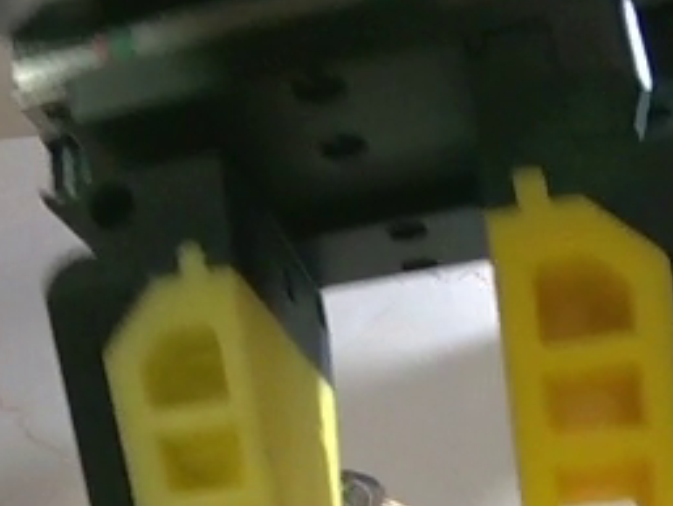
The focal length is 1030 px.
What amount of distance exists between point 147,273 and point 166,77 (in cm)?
2.4

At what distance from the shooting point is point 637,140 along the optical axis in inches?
4.73

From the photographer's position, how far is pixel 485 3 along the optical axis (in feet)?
0.415

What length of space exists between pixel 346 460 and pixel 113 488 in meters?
0.282

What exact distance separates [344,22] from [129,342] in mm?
47

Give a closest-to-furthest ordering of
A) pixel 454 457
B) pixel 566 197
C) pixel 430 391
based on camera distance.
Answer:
pixel 566 197
pixel 454 457
pixel 430 391

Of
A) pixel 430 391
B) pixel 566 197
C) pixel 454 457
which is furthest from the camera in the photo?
pixel 430 391

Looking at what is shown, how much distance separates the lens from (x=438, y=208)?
0.526 ft

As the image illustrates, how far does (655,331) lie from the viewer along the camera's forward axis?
0.387 ft

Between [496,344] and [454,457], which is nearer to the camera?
[454,457]

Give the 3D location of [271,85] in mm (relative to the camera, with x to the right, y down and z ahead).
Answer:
(-8, -20, 127)

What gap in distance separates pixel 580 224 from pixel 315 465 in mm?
53

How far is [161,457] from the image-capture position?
0.410 feet

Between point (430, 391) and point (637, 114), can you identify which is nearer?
point (637, 114)

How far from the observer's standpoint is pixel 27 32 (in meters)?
0.119

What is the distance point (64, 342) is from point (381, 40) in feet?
0.177

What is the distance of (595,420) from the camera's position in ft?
0.395

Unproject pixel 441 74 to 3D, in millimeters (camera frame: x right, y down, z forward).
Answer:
(13, -21, 129)

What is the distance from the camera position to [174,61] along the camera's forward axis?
127 mm

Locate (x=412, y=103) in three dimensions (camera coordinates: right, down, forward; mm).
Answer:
(9, -19, 134)

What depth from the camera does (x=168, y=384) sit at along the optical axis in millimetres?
129

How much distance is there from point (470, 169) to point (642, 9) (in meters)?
0.031

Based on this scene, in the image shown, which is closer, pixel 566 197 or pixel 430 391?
pixel 566 197
